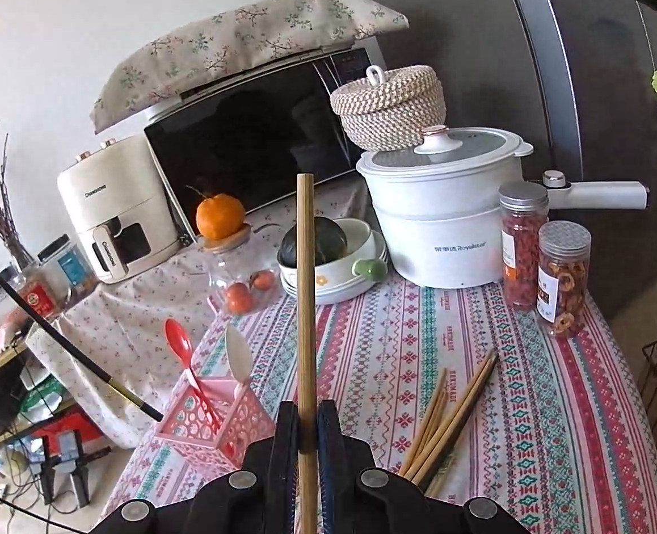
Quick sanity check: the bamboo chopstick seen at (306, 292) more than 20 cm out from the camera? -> No
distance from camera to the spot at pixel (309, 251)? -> 12.0 cm
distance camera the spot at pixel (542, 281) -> 32.0 cm
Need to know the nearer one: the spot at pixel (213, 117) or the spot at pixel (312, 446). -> The spot at pixel (312, 446)
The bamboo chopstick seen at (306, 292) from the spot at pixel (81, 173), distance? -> 70.3 cm
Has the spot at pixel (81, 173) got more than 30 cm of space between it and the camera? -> Yes
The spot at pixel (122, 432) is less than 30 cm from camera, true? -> No
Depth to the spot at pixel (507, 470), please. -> 22.8 cm
